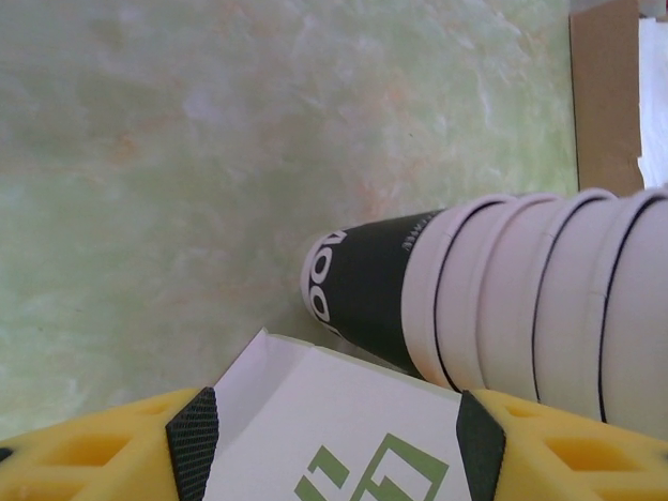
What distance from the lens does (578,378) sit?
0.365 ft

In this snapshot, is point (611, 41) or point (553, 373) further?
point (611, 41)

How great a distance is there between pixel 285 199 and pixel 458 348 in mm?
132

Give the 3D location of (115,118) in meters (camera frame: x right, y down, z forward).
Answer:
(-0.097, -0.059, 0.185)

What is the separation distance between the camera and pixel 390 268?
0.563ft

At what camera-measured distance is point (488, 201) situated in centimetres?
15.7

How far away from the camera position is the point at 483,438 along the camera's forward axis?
0.256 ft

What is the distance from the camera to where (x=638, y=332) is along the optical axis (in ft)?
0.328

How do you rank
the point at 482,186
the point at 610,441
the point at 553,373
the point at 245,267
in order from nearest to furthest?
the point at 610,441
the point at 553,373
the point at 245,267
the point at 482,186

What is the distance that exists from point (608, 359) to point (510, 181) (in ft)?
0.916

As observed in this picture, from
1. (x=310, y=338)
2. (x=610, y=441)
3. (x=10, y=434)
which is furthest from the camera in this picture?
(x=310, y=338)

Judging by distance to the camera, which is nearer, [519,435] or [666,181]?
[519,435]

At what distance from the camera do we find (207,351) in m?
0.212

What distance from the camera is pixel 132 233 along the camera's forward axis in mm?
190

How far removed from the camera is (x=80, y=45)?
0.579 ft

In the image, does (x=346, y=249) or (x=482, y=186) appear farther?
(x=482, y=186)

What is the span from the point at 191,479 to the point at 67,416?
0.134m

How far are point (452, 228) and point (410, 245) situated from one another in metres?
0.021

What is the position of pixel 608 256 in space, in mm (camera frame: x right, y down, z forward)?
(71, 2, 108)

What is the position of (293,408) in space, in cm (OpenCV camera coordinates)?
(-1.7, 6.8, 18.2)

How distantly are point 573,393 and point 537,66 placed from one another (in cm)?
35.5

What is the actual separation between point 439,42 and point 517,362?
0.843ft

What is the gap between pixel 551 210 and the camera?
13.1 cm
